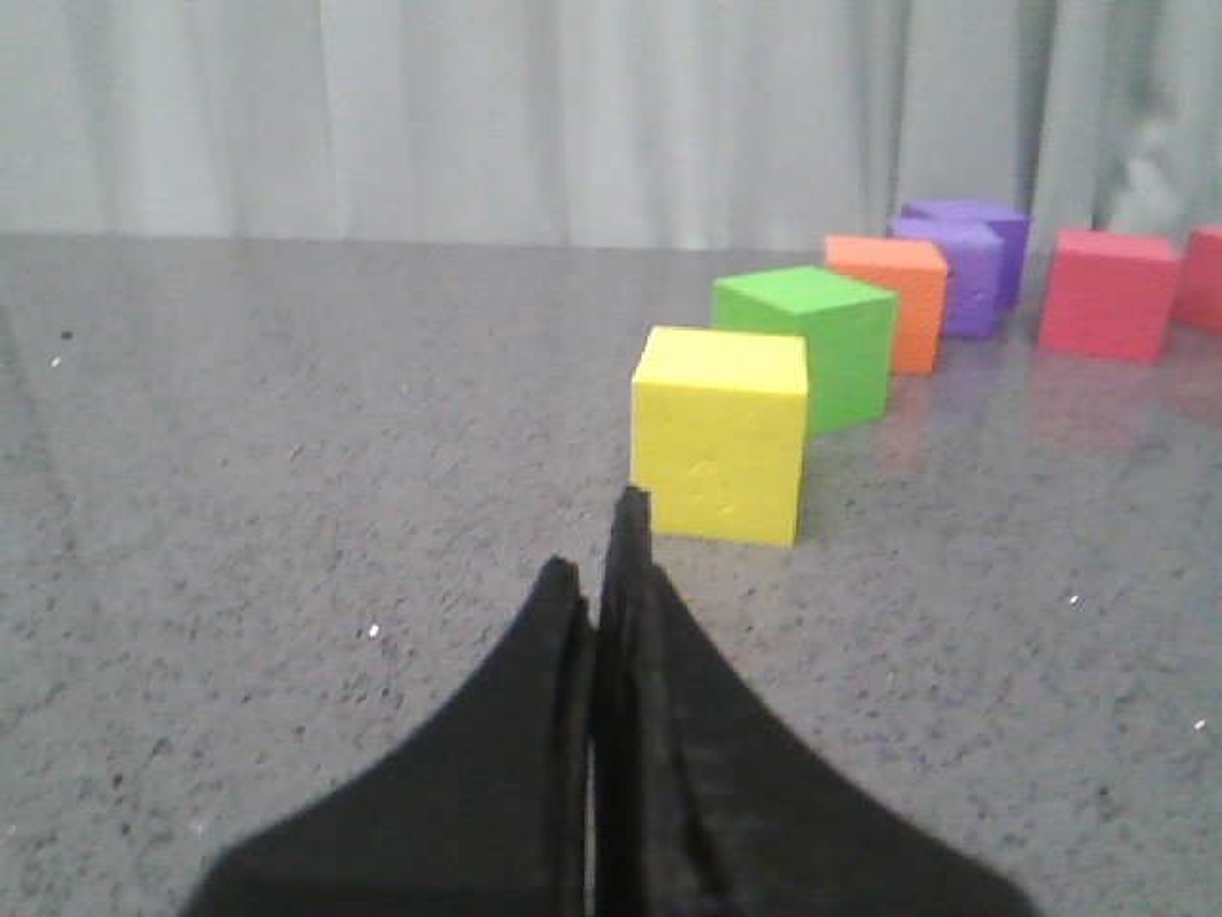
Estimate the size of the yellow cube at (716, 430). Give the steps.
Real size ≈ 8.0 cm
Endpoints: (708, 535), (725, 331)
Size in the image = √((725 - 708)² + (535 - 331)²) = 205 px
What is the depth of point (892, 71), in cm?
71.5
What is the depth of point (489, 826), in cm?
6.2
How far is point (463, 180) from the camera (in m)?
0.749
